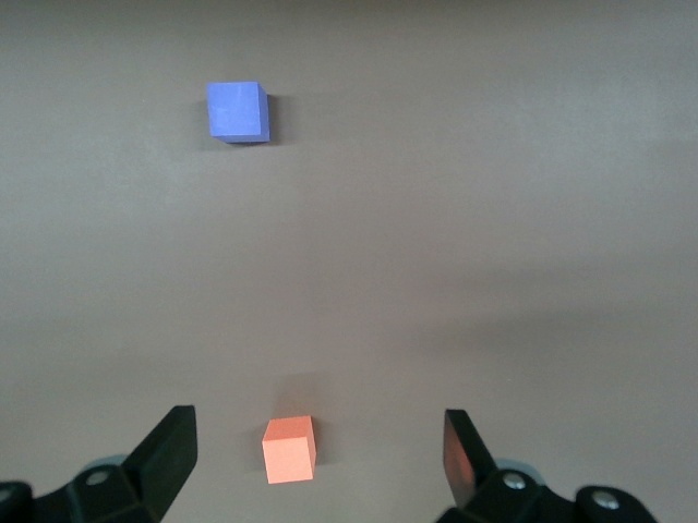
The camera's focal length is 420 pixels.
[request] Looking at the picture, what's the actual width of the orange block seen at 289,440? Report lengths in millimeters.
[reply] roughly 67 millimetres
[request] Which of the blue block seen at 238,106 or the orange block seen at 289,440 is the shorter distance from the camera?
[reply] the blue block
